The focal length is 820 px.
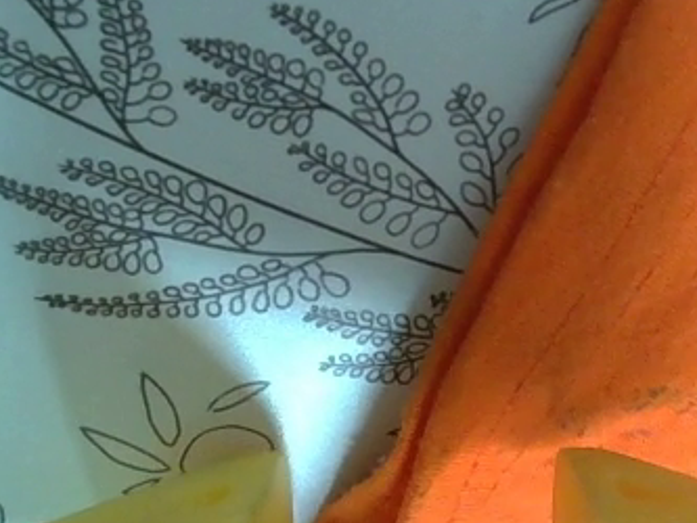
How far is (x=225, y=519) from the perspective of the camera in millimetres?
77

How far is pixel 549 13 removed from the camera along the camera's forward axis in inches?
2.90

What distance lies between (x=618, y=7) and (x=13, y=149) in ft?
0.185

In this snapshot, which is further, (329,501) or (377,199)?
(329,501)

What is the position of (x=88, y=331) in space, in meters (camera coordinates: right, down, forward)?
(-0.026, 0.007, 0.084)

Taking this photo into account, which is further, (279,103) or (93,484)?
(93,484)

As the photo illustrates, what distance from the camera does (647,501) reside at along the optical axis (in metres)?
0.076

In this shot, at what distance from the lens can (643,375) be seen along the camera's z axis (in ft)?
0.316

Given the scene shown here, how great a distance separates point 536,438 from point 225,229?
1.81 inches

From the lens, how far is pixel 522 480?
102 mm

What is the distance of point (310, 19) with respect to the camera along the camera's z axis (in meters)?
0.071

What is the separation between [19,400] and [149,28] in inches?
1.64

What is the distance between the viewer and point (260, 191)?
0.079 m

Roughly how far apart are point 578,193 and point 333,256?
2.6 centimetres

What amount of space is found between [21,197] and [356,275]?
0.107 feet

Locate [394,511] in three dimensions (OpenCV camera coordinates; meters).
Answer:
(0.005, 0.029, 0.096)

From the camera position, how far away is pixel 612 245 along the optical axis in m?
0.085

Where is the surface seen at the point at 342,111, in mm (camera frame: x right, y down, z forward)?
(-1, -14, 76)

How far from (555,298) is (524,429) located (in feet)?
0.061

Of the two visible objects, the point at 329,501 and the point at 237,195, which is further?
the point at 329,501

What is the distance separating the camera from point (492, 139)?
0.080 m
